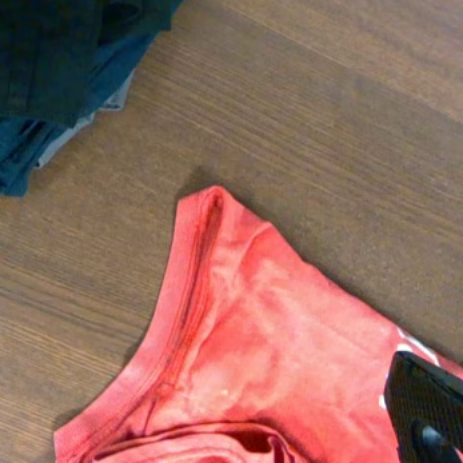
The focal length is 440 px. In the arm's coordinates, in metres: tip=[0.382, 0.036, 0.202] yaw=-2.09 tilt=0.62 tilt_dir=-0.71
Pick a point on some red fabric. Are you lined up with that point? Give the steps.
Red fabric: pixel (248, 384)
Spot straight below the gripper: (135, 318)
Error right in the picture ≈ 0.079 m
Error up in the picture ≈ -0.046 m
Picture right, in the arm's axes = (cos(yaw), sin(yaw)) = (cos(-2.09), sin(-2.09)) = (-0.496, -0.868)
Picture up, in the arm's axes = (-sin(yaw), cos(yaw)) = (0.868, -0.496)
Move = error right * picture right + error up * picture up = 0.079 * (-0.496, -0.868) + (-0.046) * (0.868, -0.496) = (-0.079, -0.046) m
New position = tip + move = (0.382, 0.036) + (-0.079, -0.046) = (0.303, -0.010) m
Distance to move = sqrt((-0.079)^2 + (-0.046)^2) = 0.091 m
Lined up (within 0.02 m)? 0.091 >= 0.02, so no
